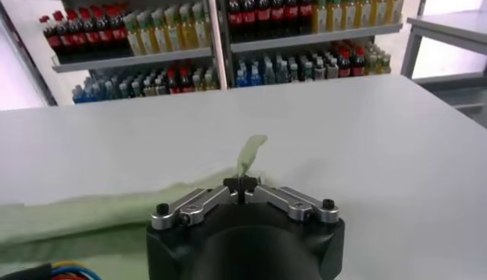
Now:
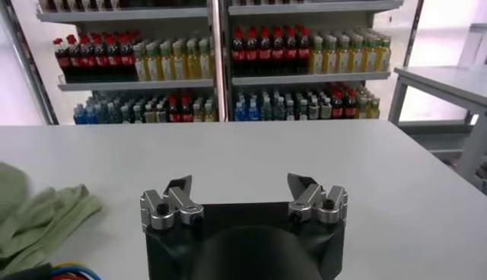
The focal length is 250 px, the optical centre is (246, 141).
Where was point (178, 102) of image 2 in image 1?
[177, 75]
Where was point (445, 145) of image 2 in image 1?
[463, 100]
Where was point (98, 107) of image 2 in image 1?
[96, 87]
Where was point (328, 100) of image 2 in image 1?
[334, 60]
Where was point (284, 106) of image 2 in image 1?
[288, 70]
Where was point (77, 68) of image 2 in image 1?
[69, 47]
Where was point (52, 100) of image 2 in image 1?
[52, 84]
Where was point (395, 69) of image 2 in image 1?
[408, 19]
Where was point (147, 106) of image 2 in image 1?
[145, 82]
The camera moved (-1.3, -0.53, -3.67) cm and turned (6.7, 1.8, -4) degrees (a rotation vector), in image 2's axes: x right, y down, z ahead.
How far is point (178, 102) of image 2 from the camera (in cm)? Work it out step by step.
In image 1: (177, 75)
Lens distortion: small
Without the rotation = (177, 75) rotated by (-6.7, -1.8, 4) degrees = (174, 100)
Disparity in x = 174 - 178 = -4 px, too small to triangulate
Depth by eye: about 147.1 cm
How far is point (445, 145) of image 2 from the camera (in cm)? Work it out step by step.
In image 1: (463, 100)
Lens distortion: small
Without the rotation = (463, 100) rotated by (-6.7, -1.8, 4) degrees = (449, 145)
Disparity in x = 449 - 445 = 4 px, too small to triangulate
Depth by eye: about 179.9 cm
